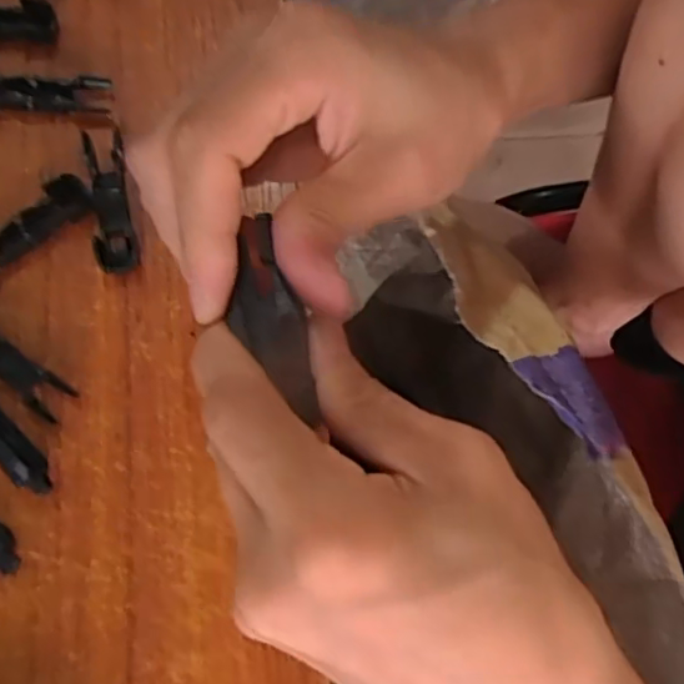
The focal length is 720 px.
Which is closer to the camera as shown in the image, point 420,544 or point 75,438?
point 420,544

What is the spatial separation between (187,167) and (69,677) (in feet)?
0.56

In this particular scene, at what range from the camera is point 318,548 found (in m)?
0.14

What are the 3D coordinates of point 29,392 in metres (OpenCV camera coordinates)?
(-0.108, 0.018, 0.247)

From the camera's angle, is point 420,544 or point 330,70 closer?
point 420,544

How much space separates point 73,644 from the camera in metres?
0.23

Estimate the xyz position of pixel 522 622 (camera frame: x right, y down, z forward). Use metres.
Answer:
(0.036, 0.056, 0.147)

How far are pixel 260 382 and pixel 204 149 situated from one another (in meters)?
0.06

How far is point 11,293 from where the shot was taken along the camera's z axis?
258 mm

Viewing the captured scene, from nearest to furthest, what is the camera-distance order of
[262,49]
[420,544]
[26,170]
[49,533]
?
[420,544], [262,49], [49,533], [26,170]

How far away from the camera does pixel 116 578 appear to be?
9.38 inches

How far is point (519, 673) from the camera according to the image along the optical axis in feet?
0.49

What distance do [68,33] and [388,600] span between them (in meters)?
0.26

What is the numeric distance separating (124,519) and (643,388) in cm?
30.3

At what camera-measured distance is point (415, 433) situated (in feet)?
0.56

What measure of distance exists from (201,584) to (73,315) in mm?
105

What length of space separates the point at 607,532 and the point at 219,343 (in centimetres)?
25.0

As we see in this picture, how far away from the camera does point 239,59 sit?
17.2 cm

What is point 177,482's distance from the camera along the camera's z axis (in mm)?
245

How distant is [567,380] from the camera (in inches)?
12.18

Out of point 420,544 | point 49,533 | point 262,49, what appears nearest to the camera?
point 420,544

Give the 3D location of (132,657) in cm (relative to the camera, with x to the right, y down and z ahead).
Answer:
(-6.8, 10.2, 23.3)

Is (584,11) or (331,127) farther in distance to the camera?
(584,11)
